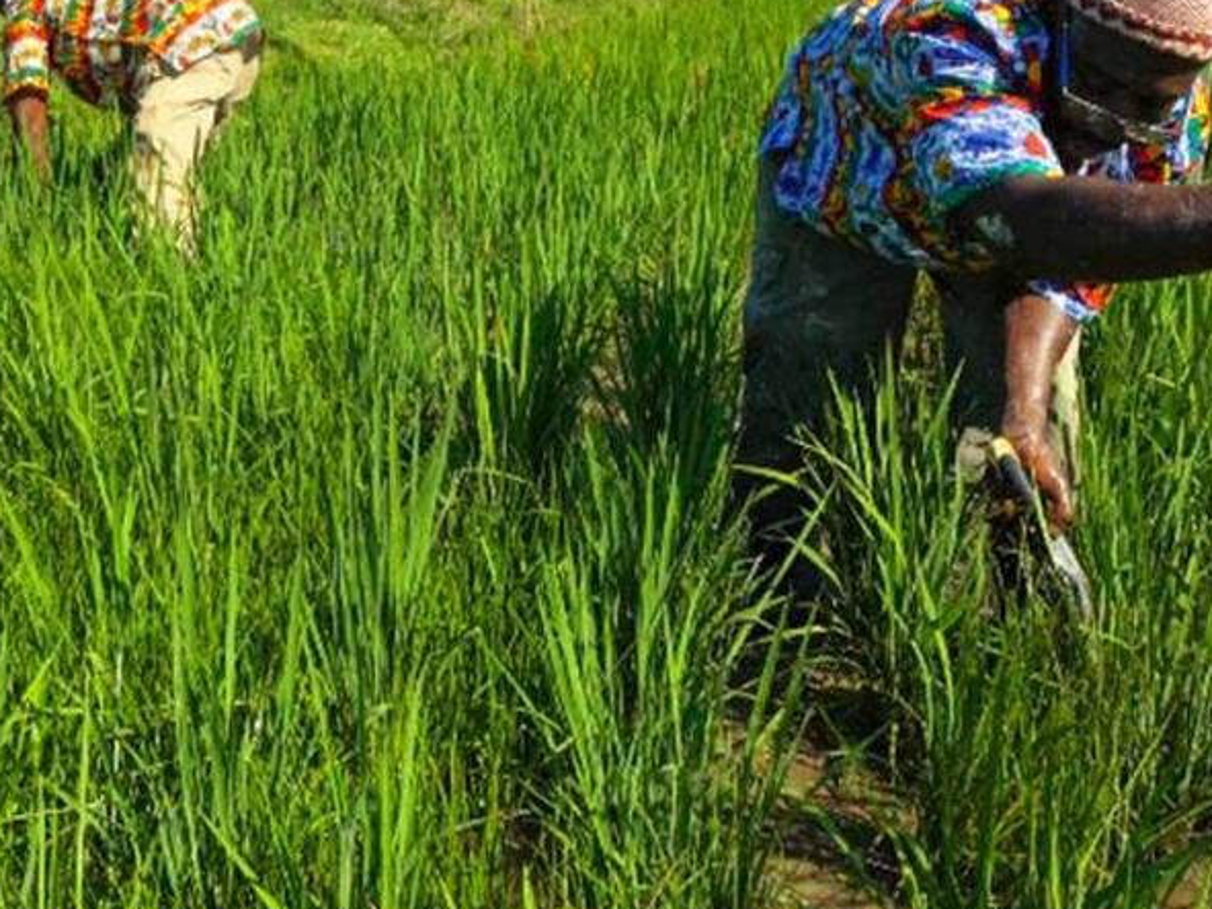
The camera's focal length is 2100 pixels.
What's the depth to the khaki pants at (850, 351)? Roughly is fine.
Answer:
306 centimetres
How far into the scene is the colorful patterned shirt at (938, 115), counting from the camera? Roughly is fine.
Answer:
253 centimetres
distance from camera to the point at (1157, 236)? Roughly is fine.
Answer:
225 centimetres
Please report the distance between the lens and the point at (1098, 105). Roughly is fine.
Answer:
256 centimetres
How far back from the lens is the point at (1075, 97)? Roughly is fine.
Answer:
253 centimetres
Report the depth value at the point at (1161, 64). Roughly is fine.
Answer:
241 centimetres
